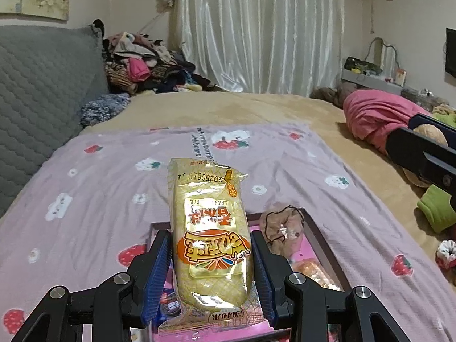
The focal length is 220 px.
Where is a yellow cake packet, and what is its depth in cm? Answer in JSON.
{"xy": [212, 247], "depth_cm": 10.3}
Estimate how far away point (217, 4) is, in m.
1.893
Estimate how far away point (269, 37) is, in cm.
218.6
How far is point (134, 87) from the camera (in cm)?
149.2
